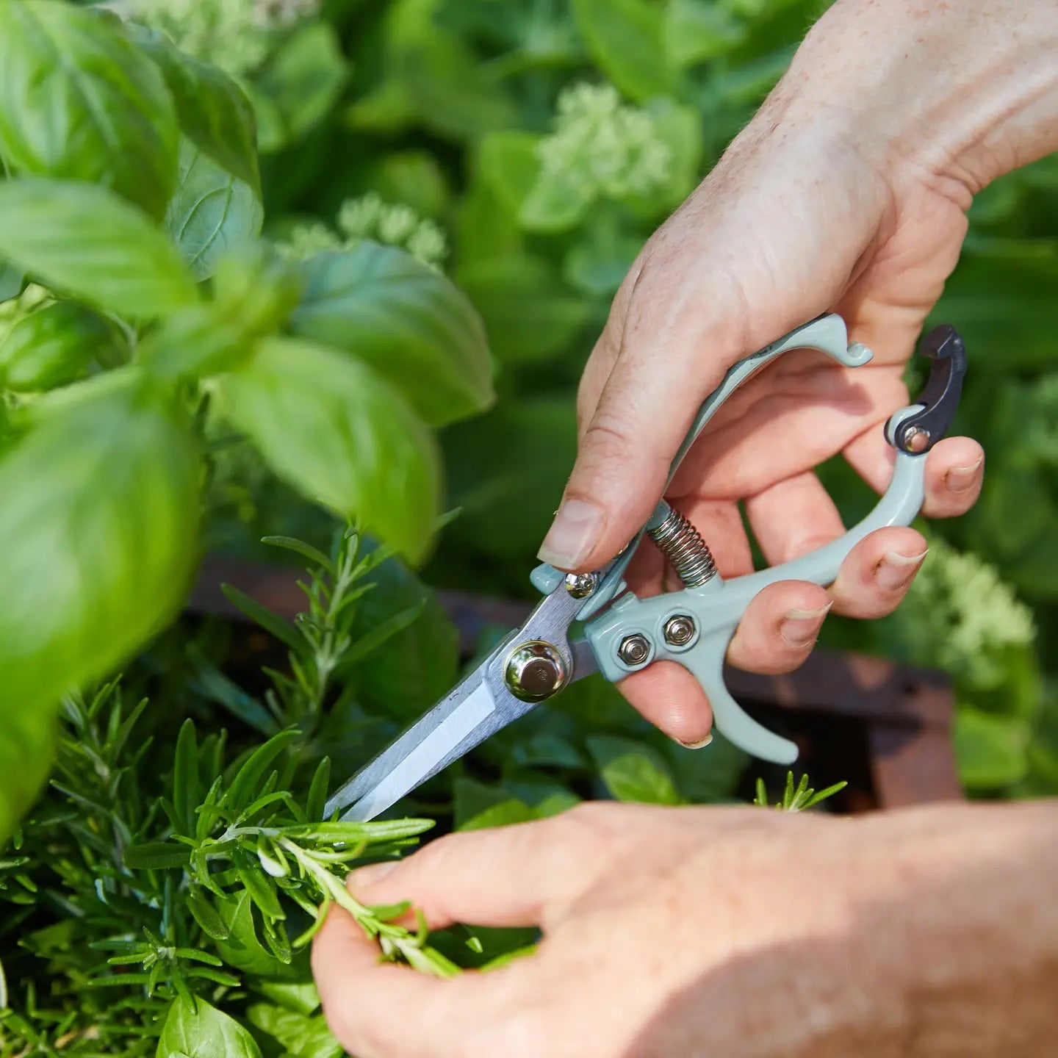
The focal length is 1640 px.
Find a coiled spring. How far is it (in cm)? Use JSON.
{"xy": [683, 549], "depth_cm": 37.2}
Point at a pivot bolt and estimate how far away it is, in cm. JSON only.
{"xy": [534, 671], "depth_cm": 34.8}
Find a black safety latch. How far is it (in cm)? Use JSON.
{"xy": [935, 391], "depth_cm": 38.7}
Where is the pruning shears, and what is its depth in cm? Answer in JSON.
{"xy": [659, 615], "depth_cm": 37.2}
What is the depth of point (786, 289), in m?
0.387
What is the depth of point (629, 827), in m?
0.298
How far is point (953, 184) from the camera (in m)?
0.438
